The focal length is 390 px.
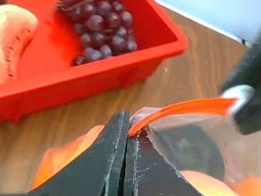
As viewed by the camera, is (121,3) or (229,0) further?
(229,0)

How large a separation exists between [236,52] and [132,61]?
29.6cm

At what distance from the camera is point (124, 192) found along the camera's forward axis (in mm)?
84

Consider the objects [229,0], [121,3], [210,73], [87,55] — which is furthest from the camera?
[229,0]

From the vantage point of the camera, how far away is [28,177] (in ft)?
1.234

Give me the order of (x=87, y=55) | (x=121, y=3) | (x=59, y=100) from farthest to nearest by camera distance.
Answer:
1. (x=121, y=3)
2. (x=87, y=55)
3. (x=59, y=100)

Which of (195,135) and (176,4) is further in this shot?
(176,4)

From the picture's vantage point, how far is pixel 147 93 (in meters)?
0.504

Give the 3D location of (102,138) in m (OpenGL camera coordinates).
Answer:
(-0.008, -0.012, -0.119)

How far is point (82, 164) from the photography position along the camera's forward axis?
3.86 inches

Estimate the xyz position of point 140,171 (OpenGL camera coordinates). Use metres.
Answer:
(0.002, -0.017, -0.095)

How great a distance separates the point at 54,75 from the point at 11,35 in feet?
0.365

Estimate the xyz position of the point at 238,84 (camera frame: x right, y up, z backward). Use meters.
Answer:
(0.044, 0.006, -0.155)

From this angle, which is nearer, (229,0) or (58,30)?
(58,30)

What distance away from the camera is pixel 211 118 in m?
0.162

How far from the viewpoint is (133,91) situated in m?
0.497

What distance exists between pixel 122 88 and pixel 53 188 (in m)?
0.407

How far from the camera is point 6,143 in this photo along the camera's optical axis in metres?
0.388

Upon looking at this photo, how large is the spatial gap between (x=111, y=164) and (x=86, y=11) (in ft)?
1.308

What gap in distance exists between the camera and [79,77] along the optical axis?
0.372 metres

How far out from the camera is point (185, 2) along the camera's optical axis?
70.7cm

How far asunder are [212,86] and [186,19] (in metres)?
0.149

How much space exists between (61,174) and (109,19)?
39.4 centimetres
